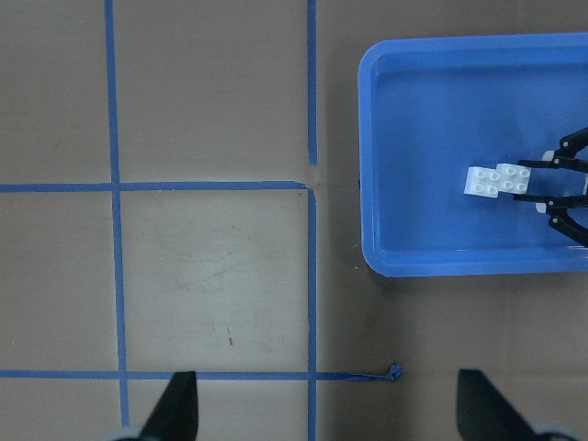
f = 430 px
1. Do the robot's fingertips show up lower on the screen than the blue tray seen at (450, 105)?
Yes.
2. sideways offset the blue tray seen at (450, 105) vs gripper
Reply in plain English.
Lining my fingers up with the blue tray takes a sideways move of 16.6 centimeters right.
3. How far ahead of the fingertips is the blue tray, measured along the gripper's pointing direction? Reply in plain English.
The gripper's remaining advance to be level with the blue tray is 36.3 centimeters.
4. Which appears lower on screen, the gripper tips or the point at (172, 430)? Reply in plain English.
The point at (172, 430) is lower in the photo.
